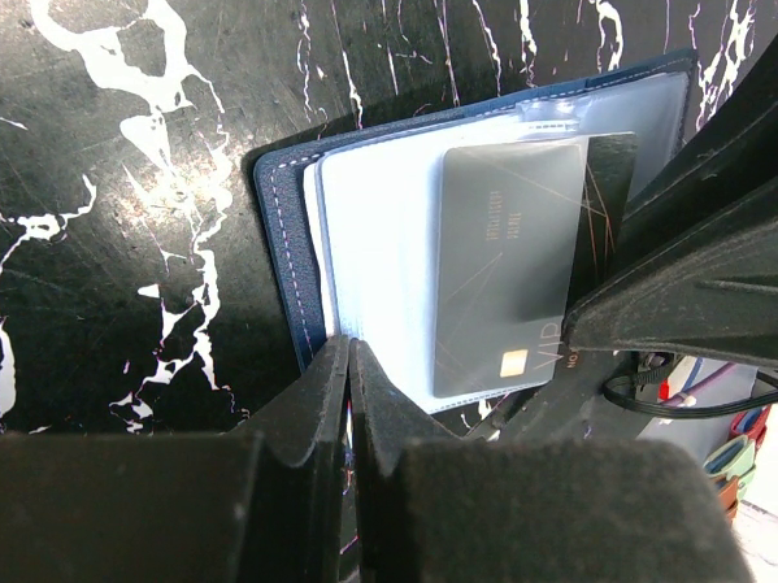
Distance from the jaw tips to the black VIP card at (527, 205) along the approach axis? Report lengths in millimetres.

25mm

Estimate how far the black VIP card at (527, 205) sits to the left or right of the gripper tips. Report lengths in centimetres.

Right: 5.0cm

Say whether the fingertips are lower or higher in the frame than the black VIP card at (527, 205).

Lower

